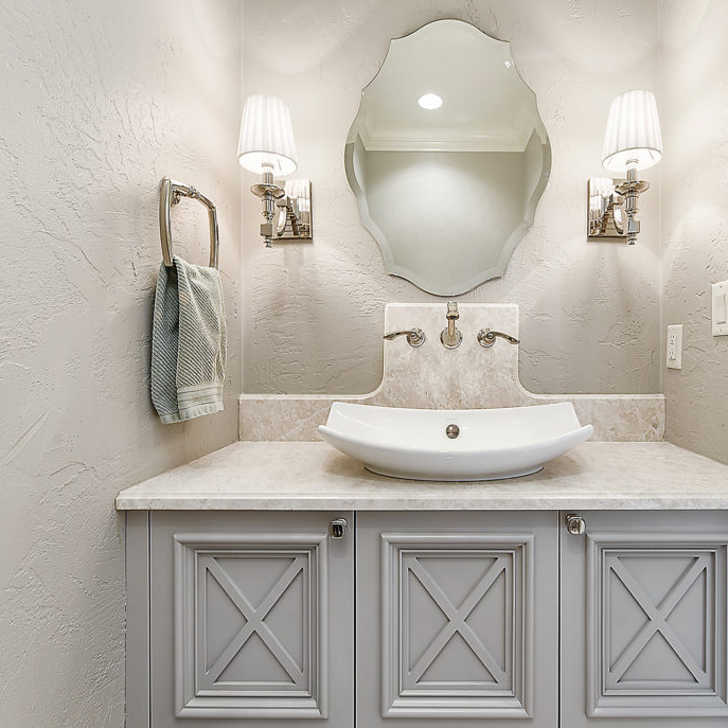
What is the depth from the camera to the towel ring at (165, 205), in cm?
102.4
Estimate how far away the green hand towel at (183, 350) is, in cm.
104.6
